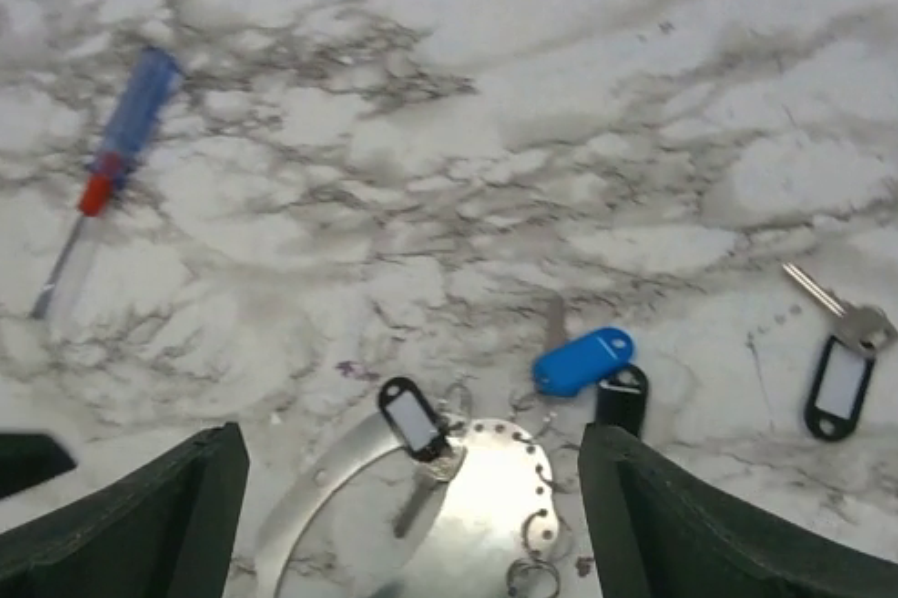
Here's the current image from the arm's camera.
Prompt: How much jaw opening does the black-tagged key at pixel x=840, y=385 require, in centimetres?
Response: Approx. 2.1cm.

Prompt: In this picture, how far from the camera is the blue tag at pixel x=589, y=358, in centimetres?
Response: Approx. 32.1cm.

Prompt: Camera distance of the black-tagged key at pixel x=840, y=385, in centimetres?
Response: Approx. 29.2cm.

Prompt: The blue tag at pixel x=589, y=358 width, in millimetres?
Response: Approx. 22mm.

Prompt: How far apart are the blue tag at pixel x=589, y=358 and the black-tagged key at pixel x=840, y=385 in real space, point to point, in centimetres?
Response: Approx. 10.3cm.

